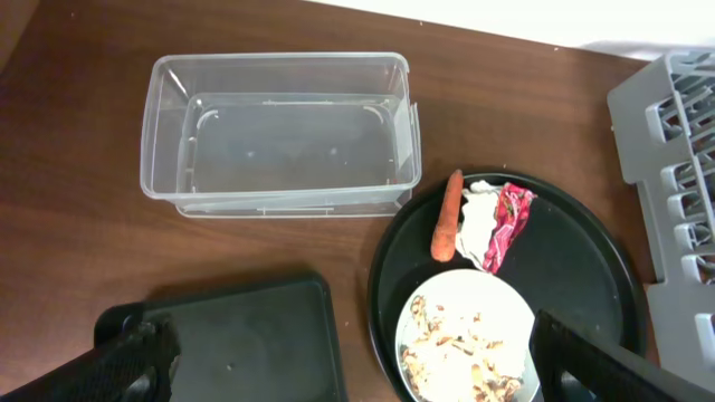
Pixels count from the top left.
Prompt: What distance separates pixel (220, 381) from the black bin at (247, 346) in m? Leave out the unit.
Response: 0.049

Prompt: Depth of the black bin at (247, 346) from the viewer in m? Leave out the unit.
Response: 0.449

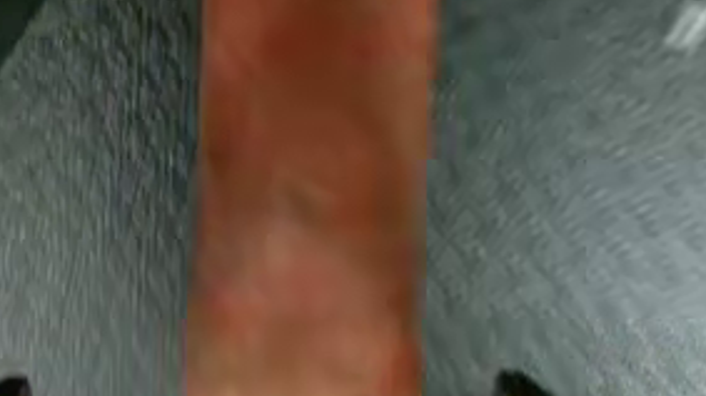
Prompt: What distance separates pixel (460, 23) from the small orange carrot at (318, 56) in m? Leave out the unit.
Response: 0.036

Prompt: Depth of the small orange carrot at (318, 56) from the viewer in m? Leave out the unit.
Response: 0.070

